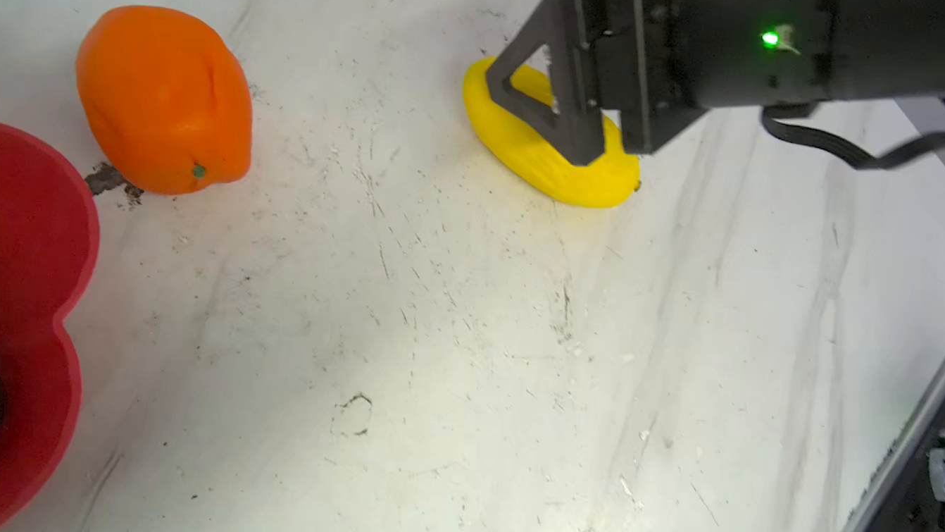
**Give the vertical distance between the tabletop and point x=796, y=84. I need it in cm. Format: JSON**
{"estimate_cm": 15.9}

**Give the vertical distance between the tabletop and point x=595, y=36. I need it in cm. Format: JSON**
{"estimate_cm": 12.6}

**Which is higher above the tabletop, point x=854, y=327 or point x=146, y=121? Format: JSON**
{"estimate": "point x=146, y=121"}

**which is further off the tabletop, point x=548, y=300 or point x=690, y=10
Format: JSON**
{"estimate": "point x=690, y=10"}

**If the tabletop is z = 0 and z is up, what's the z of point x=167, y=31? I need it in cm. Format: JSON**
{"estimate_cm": 6.7}

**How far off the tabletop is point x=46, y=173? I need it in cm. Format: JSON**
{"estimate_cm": 4.7}

